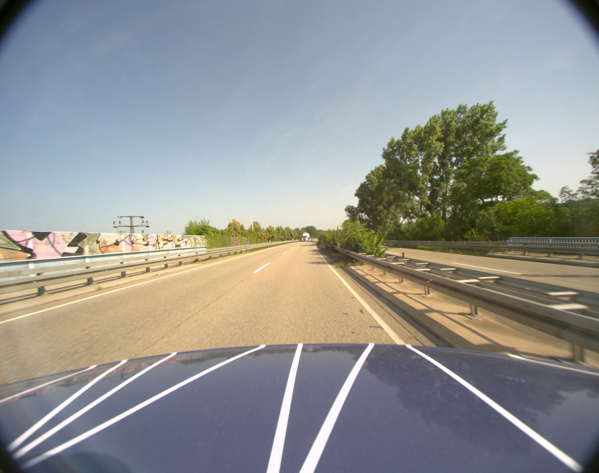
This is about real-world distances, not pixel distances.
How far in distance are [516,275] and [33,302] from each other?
17.2 meters

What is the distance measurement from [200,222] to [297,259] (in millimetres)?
13554

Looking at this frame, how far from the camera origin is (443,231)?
29.1m

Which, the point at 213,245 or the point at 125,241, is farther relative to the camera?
the point at 213,245

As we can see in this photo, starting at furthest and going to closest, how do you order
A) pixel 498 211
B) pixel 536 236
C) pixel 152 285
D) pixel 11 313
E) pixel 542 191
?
pixel 542 191 → pixel 498 211 → pixel 536 236 → pixel 152 285 → pixel 11 313

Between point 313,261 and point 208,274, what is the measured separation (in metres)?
7.16

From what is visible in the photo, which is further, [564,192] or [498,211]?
[498,211]

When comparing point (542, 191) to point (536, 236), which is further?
point (542, 191)

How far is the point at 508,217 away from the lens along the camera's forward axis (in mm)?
18898

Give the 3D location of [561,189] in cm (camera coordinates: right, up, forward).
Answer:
(1796, 339, 1448)

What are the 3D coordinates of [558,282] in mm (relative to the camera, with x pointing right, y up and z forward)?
(9493, -1599, 7735)

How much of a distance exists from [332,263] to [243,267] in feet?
18.0

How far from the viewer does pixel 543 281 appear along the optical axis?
7909 mm

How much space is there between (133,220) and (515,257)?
2148 inches

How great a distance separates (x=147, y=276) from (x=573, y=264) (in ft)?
67.4

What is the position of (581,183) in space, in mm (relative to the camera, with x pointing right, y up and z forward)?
(24077, 4733, 18020)

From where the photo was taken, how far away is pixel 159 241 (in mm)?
14878

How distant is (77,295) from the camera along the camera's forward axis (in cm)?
647

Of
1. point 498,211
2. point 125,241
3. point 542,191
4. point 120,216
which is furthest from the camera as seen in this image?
point 120,216

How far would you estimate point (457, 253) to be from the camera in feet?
59.2

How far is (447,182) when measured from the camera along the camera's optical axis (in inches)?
1400

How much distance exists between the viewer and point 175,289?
23.8ft

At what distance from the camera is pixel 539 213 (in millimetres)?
16595
